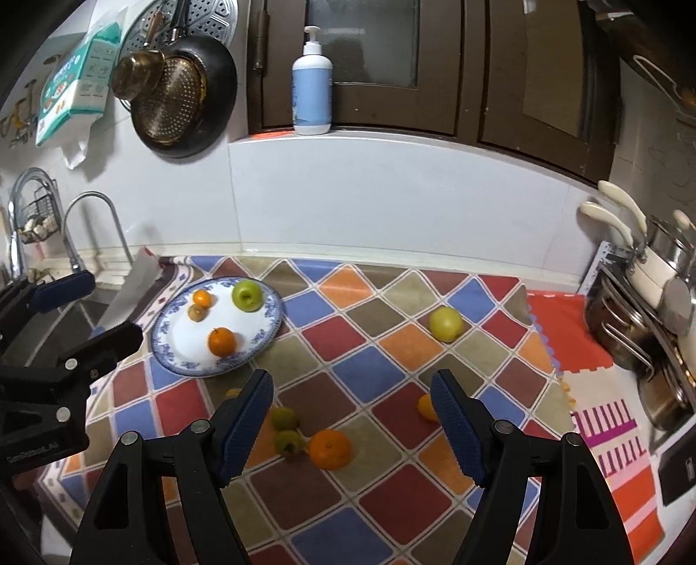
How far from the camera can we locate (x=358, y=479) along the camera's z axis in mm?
221

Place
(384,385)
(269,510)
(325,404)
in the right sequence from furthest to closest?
(384,385), (325,404), (269,510)

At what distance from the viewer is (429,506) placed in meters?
0.194

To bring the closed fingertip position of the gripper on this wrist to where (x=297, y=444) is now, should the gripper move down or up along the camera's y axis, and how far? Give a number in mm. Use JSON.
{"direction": "down", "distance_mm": 104}

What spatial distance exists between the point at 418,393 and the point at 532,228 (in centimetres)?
35.7

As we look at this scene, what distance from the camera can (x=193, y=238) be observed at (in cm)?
46.0

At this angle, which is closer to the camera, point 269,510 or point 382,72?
point 269,510

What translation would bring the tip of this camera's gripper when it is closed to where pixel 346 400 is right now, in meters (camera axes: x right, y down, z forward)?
(-0.007, 0.081, 0.165)

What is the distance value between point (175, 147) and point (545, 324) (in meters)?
0.712

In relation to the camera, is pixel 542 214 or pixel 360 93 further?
pixel 542 214

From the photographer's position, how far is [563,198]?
1.134 feet

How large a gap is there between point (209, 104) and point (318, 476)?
49.5 cm

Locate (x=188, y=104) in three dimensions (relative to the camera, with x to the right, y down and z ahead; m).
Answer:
(-0.242, -0.288, 0.260)

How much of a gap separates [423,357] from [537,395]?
179 mm

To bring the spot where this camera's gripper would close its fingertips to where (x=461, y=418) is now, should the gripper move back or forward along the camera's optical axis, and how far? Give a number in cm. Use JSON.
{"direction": "back", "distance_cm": 5.0}

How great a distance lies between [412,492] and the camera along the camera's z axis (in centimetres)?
20.9

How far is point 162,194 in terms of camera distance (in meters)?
0.398

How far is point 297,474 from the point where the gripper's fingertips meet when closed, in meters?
0.174

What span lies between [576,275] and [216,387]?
0.703 m

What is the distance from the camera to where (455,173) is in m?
0.358

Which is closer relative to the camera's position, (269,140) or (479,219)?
(269,140)

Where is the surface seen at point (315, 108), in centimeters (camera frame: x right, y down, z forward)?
(-5.4, -28.1, 32.0)

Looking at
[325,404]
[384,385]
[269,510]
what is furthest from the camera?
[384,385]

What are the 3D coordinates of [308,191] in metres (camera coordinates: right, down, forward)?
(-0.069, -0.170, 0.398)

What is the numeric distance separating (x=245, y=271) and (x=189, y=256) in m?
0.133

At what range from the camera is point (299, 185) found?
15.40 inches

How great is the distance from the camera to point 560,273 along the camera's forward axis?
440mm
